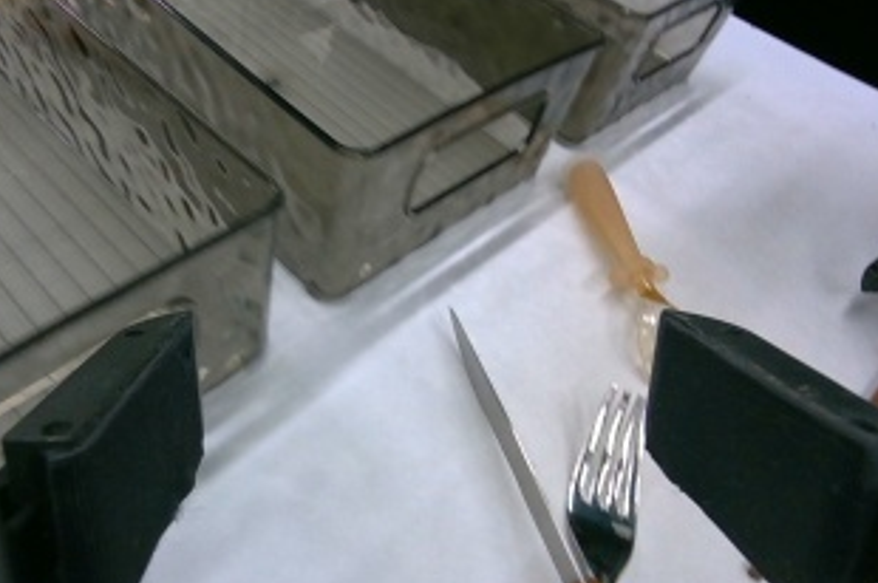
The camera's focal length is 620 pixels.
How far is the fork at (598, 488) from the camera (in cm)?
22.8
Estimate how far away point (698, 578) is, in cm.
20.0
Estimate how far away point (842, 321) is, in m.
0.291
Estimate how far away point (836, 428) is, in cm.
6.6
